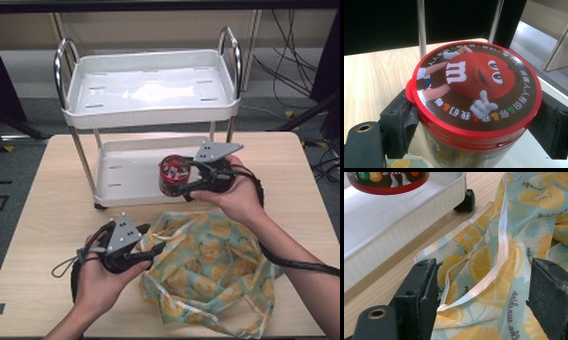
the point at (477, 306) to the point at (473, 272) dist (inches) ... 2.1
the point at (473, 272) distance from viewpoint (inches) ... 7.9
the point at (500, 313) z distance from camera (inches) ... 5.4
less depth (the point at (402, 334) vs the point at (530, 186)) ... point at (402, 334)
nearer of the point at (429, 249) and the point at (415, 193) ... point at (429, 249)
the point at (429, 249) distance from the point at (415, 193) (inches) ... 6.1
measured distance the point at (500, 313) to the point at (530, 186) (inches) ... 5.4
